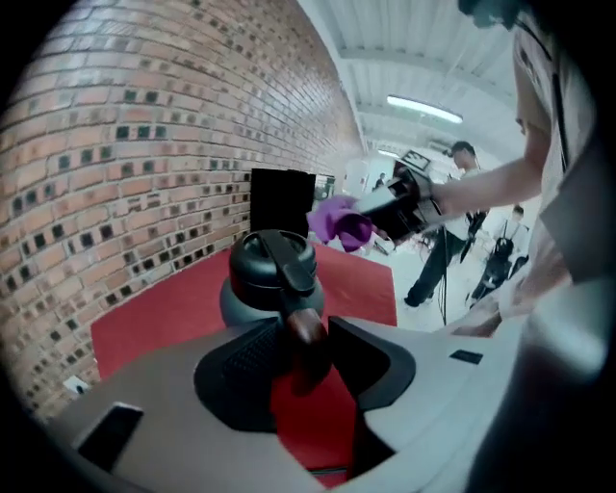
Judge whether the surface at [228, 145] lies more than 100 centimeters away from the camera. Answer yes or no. No.
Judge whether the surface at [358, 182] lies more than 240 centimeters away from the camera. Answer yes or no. No.
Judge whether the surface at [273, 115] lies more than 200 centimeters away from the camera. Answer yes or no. No.
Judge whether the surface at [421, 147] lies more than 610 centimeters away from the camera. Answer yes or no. No.
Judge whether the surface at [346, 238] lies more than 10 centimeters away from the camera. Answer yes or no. Yes.
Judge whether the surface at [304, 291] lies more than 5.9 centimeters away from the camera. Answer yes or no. Yes.
